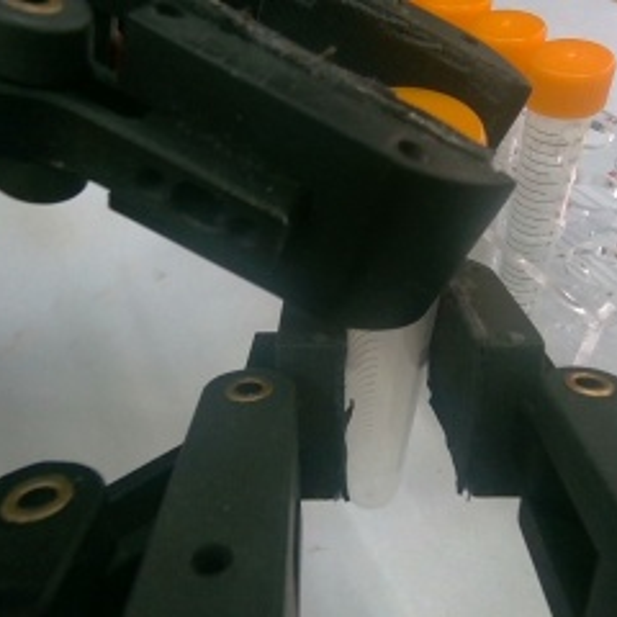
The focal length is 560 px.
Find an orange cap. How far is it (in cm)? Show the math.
Location: (572, 65)
Endpoints: (572, 39), (572, 116)
Size in the image = 116 − 39 = 77 px
Physical size ≈ 1.9 cm
Depth = focal length × physical size / size in the image = 560 × 1.9 / 77 = 13.8 cm
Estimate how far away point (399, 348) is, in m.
0.090
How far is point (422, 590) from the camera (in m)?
0.171
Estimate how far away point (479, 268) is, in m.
0.096
